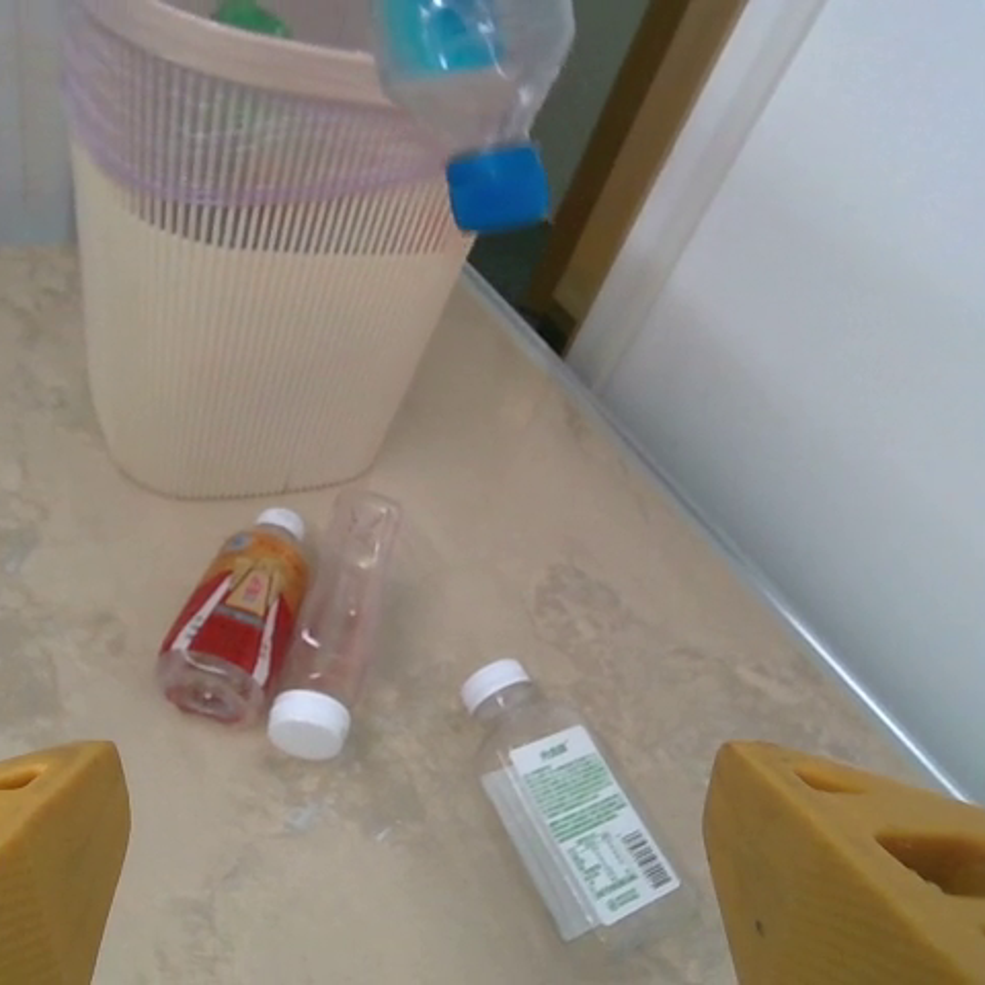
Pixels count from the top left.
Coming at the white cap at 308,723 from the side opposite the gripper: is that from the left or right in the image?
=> left
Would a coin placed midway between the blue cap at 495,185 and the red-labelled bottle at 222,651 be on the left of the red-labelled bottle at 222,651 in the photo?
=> no
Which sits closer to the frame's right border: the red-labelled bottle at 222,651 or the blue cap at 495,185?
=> the blue cap
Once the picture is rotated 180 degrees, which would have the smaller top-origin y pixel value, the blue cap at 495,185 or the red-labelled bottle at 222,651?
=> the red-labelled bottle
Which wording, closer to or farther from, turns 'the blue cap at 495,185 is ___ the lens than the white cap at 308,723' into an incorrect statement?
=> farther from
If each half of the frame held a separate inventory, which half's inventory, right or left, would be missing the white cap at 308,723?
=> right
